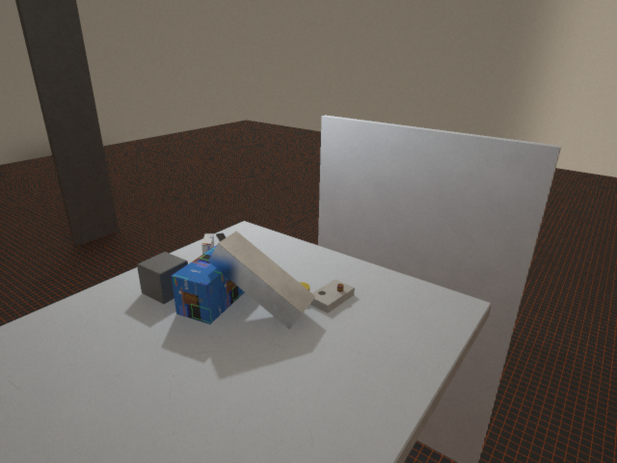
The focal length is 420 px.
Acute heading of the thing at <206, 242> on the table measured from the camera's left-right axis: 85 degrees
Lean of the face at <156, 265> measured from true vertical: 89 degrees
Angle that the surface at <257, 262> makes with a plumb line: 59 degrees
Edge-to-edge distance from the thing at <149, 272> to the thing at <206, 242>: 0.101 m
